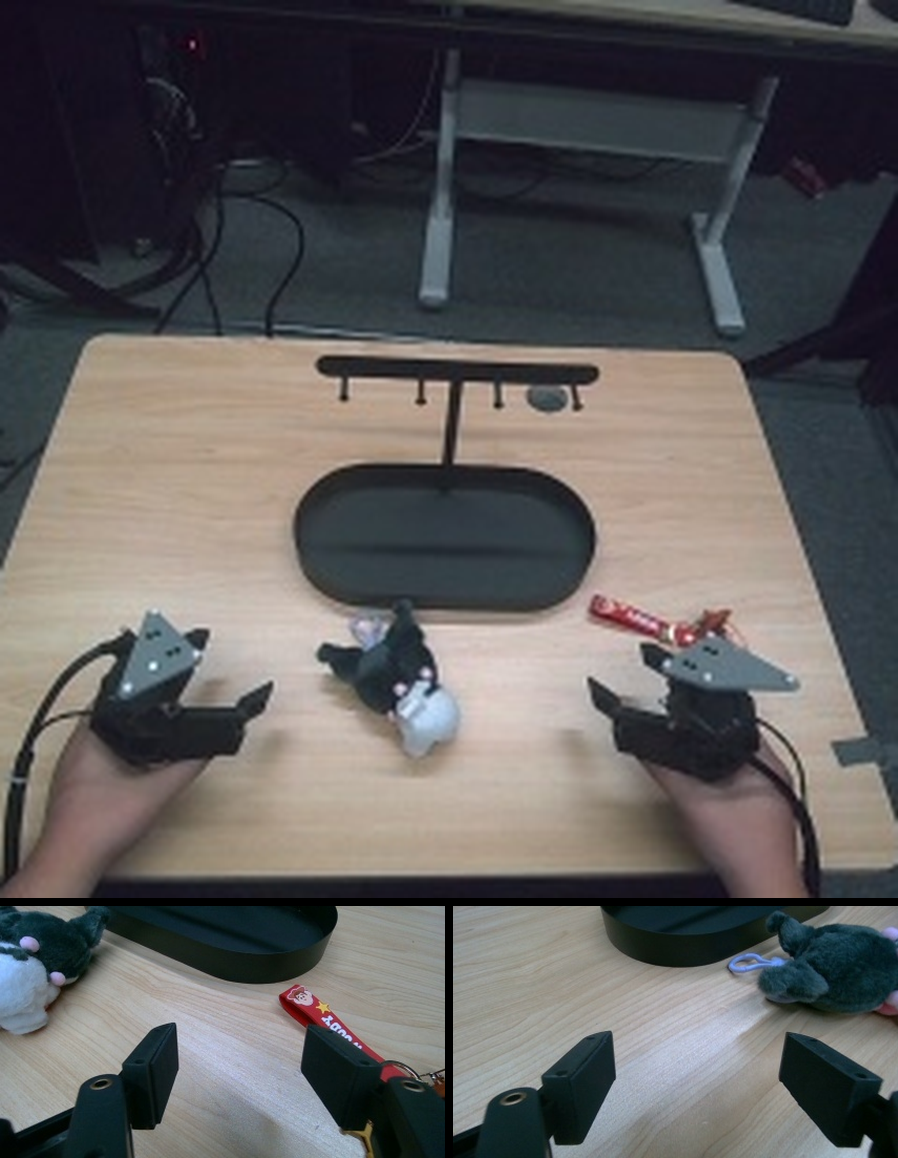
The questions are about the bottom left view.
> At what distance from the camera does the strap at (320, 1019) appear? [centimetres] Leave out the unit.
15.4
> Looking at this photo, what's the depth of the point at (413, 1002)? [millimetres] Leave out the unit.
182
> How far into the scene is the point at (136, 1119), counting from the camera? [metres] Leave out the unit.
0.071
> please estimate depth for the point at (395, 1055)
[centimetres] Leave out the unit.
15.2
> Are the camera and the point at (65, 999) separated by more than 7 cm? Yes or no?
yes
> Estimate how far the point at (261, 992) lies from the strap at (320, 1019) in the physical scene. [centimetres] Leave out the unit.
5.4
